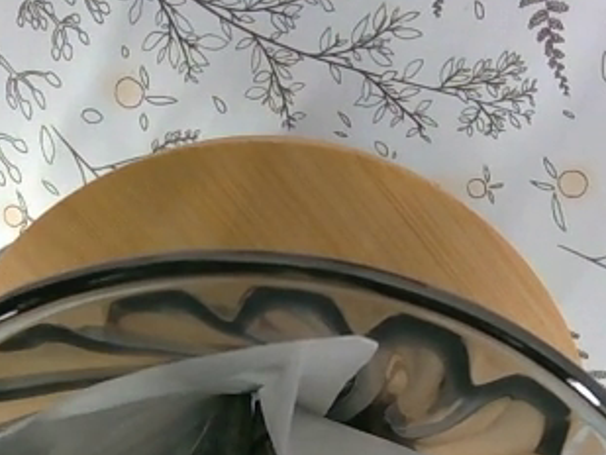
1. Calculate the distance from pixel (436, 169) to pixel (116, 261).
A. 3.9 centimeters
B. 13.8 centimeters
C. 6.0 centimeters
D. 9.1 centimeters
B
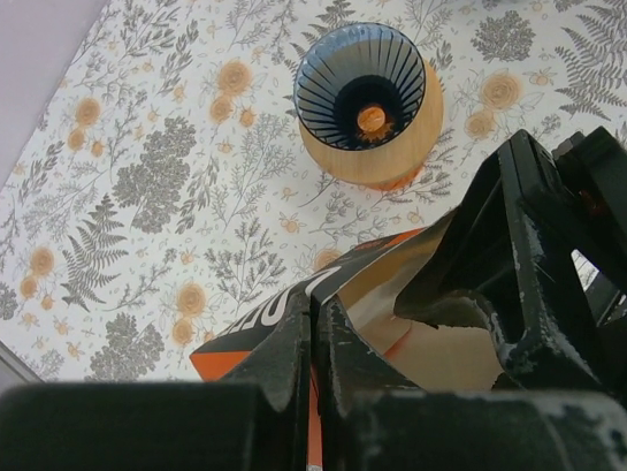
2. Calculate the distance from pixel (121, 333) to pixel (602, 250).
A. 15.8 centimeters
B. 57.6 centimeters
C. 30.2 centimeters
B
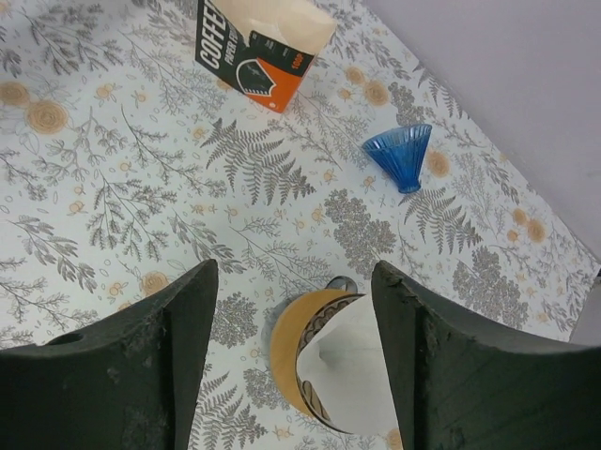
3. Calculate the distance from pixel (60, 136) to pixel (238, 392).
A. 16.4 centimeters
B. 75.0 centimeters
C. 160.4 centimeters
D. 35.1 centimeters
D
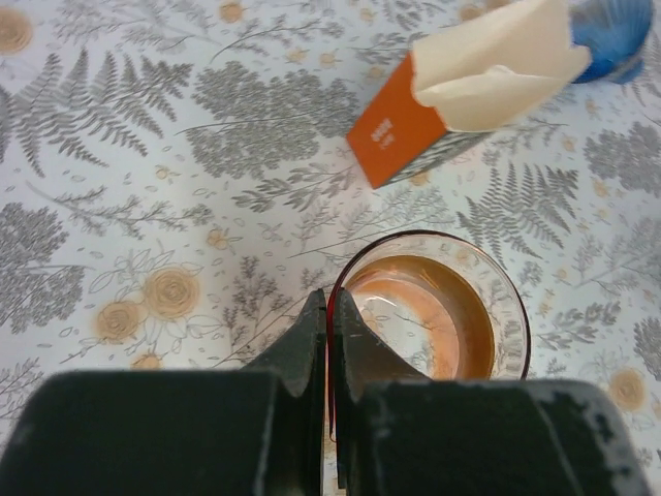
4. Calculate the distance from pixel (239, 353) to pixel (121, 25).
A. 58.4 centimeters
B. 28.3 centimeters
B
